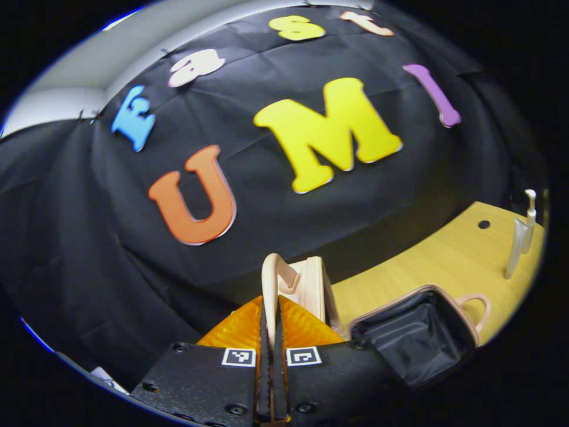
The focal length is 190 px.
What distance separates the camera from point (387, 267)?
485mm

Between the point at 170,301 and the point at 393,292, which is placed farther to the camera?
the point at 170,301

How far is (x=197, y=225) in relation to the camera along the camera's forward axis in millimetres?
478

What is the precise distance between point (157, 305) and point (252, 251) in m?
0.459

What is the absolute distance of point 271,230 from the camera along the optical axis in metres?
0.481

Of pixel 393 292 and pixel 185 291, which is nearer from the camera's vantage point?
pixel 393 292

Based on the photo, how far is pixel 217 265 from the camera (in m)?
0.515

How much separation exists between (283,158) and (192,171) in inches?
9.48

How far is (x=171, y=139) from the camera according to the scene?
416 mm

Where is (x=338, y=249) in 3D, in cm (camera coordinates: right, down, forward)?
(14.9, 11.4, 49.6)

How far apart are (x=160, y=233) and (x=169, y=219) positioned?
0.078 meters

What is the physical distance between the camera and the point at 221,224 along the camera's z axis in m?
0.476

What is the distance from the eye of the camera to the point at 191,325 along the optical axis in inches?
20.60

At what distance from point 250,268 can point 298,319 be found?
432 millimetres

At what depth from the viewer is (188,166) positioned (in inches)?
17.37

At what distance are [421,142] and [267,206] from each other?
51.3 cm

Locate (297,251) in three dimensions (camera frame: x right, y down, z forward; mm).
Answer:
(34, 113, 488)

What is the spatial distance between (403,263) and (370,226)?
0.172 m

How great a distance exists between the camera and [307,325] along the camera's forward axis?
0.094m

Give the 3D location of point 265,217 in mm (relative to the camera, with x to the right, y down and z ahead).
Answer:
(-47, 11, 473)
